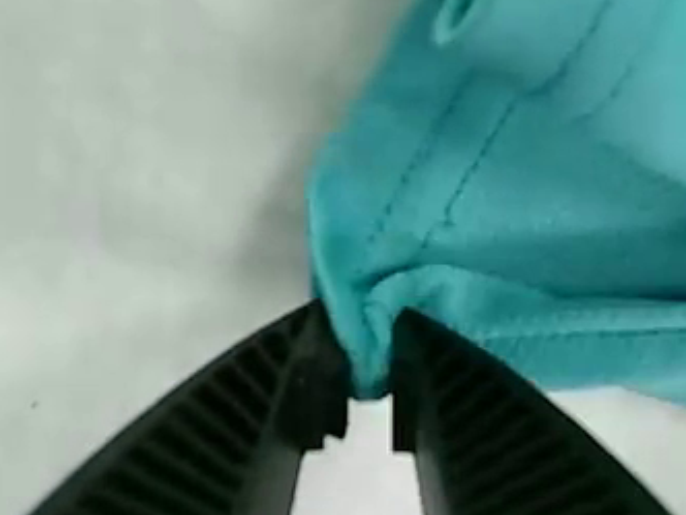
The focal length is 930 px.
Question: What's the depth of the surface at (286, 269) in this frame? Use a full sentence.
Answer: The distance from the camera to the surface at (286, 269) is 5 inches.

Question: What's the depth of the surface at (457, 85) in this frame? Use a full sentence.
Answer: The distance from the camera to the surface at (457, 85) is 5 inches.

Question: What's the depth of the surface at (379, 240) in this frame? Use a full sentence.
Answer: The distance from the camera to the surface at (379, 240) is 5 inches.

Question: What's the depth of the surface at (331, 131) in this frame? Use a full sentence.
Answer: The distance from the camera to the surface at (331, 131) is 5 inches.

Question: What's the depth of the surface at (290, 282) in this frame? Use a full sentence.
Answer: The distance from the camera to the surface at (290, 282) is 5 inches.

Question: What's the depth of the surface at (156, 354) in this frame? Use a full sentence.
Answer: The distance from the camera to the surface at (156, 354) is 6 inches.

